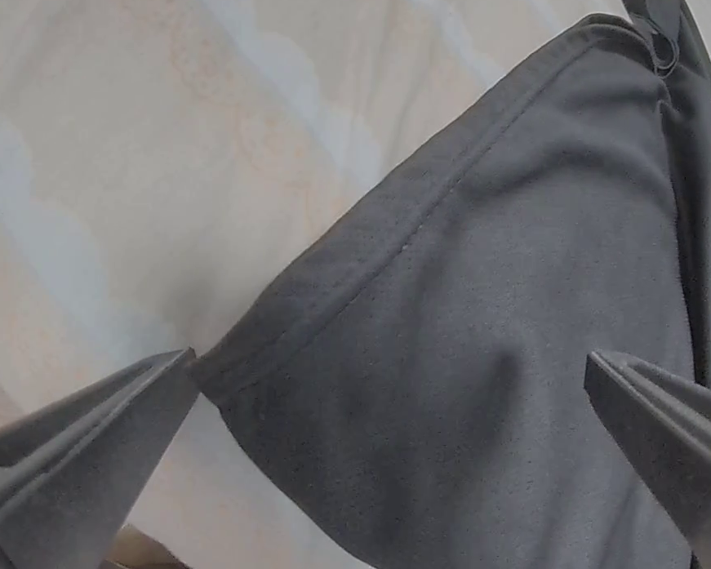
How far off is the point at (508, 122) from whoever took this picture? Answer: 142 millimeters.
How far away from the viewer does the point at (406, 444) sit? Answer: 108 millimeters.
Measure the straight-line distance from the point at (344, 224) to the point at (366, 229). Answer: 6 millimeters.
Between the point at (541, 16) and the point at (424, 209), what's the distance? Answer: 143 millimeters.
Give the depth of the point at (344, 224) relative to the camera. Answer: 113 millimeters.
Depth-wise, the point at (424, 209) or the point at (541, 16): which comes first? Answer: The point at (424, 209).
